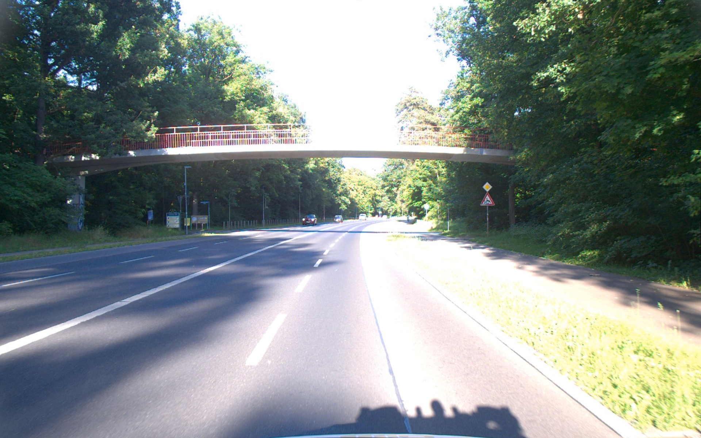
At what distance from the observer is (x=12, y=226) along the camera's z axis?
27.6 m

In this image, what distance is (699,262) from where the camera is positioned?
50.1ft

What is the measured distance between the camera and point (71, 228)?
3923cm

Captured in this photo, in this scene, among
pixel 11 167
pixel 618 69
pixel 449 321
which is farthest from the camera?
pixel 11 167

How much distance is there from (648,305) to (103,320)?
8.87 meters

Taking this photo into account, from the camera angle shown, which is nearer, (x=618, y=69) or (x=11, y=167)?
(x=618, y=69)

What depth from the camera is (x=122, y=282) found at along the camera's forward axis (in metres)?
13.3

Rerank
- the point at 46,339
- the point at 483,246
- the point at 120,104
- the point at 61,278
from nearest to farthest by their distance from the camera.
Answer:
the point at 46,339 < the point at 61,278 < the point at 483,246 < the point at 120,104

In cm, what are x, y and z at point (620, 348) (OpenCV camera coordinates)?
(290, 139, 648)

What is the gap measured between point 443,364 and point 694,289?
8.24 meters

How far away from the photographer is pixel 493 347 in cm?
716

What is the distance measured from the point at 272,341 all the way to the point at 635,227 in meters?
13.8

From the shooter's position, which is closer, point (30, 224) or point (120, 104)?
point (30, 224)

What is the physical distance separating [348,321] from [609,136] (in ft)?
25.1

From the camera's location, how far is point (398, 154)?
131 feet

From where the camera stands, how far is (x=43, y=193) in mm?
30829

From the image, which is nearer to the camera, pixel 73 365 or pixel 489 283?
pixel 73 365

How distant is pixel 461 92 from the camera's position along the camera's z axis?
46645 millimetres

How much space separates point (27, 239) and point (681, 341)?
28.9 meters

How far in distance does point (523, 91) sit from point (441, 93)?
92.4 ft

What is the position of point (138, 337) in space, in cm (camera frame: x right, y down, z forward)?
(-276, 147, 747)

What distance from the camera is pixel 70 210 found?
3332cm

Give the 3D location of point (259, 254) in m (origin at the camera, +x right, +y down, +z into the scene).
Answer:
(-3.78, 1.45, 23.10)
